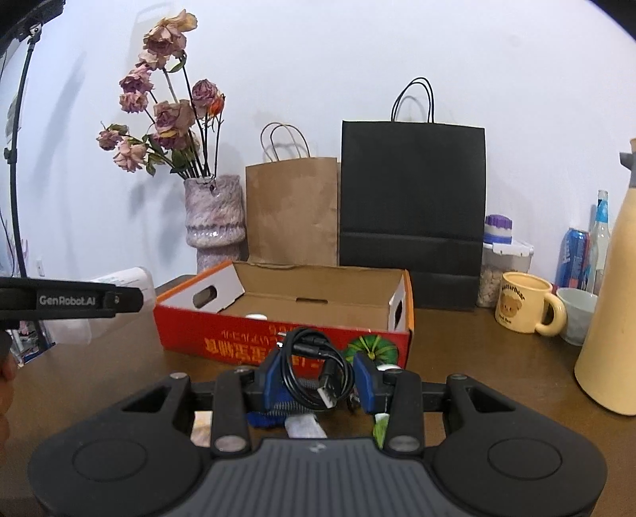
Input: How far off is the spot at pixel 504,347 from whoever took this picture in millimetres? A rough figure will do. Leave out the unit.
Output: 360
Input: What's the distance to the spot at pixel 322,310 from the camera position in millimetres? A rough figure will do. Leave out the unit.
Output: 501
Input: i need the depth for the spot at pixel 206,63
[millimetres] A rough figure will do. Leave out the unit.
Output: 551
Input: Please report the distance between the lens and the spot at pixel 371,308. [millimetres] A rough figure will do. Leave out the unit.
Output: 506
Input: what depth is the spot at pixel 106,387 at
[millimetres] A rough figure will do. Leave out the unit.
Output: 276
Input: From where this photo was taken, how far away is the spot at pixel 212,224 in millimetres? A rough figure will do. Leave out the unit.
Output: 555
Input: Give me the range from the camera to the spot at pixel 538,260. [millimetres] A rough figure will do. Leave out the unit.
Output: 528
